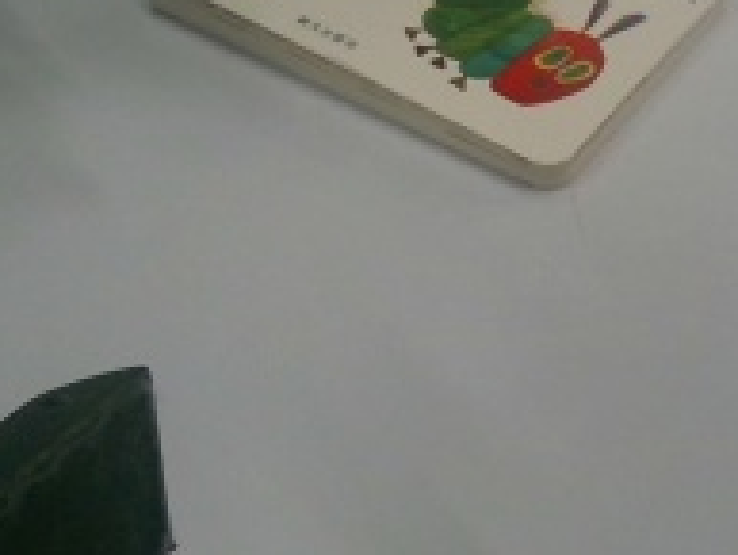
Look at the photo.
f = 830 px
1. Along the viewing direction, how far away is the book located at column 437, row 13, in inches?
11.6 in
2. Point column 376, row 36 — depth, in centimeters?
28.8 cm
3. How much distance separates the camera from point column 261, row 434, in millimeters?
210 mm
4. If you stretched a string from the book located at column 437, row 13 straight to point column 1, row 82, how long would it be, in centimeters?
15.5 cm
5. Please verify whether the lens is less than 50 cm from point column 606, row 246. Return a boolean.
true
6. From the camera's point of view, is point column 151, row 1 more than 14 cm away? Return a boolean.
true
